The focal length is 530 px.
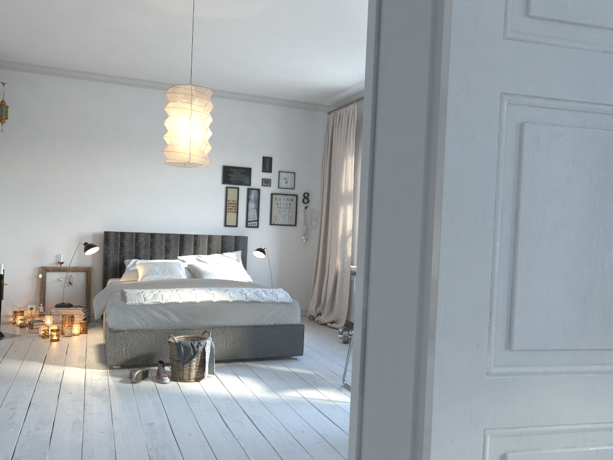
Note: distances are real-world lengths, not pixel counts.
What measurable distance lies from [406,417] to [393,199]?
507 millimetres

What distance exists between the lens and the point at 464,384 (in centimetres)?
112

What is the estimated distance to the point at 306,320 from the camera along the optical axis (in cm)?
682

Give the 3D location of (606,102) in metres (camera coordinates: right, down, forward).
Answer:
(0.67, -0.31, 1.18)

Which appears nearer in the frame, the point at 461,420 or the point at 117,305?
the point at 461,420

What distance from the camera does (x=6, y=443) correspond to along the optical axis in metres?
2.75

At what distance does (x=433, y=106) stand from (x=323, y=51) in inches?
158

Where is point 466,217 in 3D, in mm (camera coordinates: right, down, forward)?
(336, -47, 1113)

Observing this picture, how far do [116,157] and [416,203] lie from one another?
18.4 ft

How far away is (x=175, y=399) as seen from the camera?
3.54 metres

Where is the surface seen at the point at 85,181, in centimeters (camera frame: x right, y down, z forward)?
(-252, -67, 606)

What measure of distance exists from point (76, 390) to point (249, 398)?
47.1 inches

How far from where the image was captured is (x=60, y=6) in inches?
162

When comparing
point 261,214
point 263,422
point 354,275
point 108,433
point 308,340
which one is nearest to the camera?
point 108,433

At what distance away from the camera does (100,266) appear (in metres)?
6.15

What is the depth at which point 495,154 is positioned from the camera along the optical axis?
1124 mm

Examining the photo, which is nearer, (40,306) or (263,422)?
(263,422)

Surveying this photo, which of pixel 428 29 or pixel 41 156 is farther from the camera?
pixel 41 156

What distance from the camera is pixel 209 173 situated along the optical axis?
6583 millimetres

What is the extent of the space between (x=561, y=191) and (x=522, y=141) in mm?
144

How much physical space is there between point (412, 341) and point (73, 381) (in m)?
3.38

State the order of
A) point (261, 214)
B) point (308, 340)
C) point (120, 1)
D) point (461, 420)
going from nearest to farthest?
1. point (461, 420)
2. point (120, 1)
3. point (308, 340)
4. point (261, 214)

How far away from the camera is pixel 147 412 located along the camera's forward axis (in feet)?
10.8
